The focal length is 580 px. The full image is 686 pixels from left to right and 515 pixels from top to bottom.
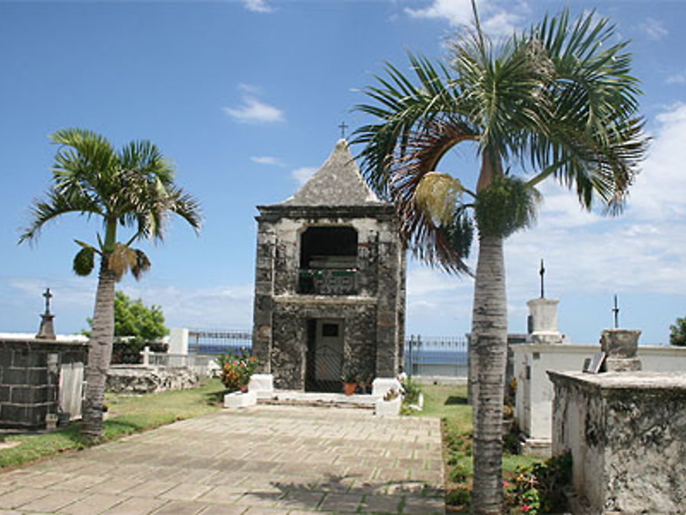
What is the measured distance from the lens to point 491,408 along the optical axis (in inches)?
238

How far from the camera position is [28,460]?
27.4 feet

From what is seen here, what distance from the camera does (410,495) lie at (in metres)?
7.09

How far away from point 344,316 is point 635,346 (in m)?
11.2

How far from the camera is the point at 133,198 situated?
9.92 metres

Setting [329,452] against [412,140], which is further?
[329,452]

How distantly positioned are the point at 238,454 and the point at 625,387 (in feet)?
21.0

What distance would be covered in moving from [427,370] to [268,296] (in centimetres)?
895

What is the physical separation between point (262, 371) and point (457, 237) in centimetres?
1152

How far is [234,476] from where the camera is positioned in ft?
26.1

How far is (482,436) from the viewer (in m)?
6.02

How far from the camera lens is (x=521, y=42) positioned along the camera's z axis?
6.24m

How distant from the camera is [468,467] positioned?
8420mm

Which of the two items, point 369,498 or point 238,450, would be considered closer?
point 369,498

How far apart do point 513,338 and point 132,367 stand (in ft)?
40.5

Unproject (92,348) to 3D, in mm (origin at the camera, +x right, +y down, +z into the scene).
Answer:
(-4251, 1546, 10017)

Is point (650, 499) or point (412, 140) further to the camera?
point (412, 140)

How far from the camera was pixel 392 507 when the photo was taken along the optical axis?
21.6ft

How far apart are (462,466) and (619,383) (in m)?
3.88

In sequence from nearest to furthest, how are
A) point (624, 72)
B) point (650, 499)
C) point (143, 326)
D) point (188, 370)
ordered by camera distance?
1. point (650, 499)
2. point (624, 72)
3. point (188, 370)
4. point (143, 326)

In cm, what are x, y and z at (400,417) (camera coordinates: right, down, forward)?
(143, 394, 1436)

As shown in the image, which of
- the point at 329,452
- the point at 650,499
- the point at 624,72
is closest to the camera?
the point at 650,499

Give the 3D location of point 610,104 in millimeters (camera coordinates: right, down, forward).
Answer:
(2918, -1664, 6270)
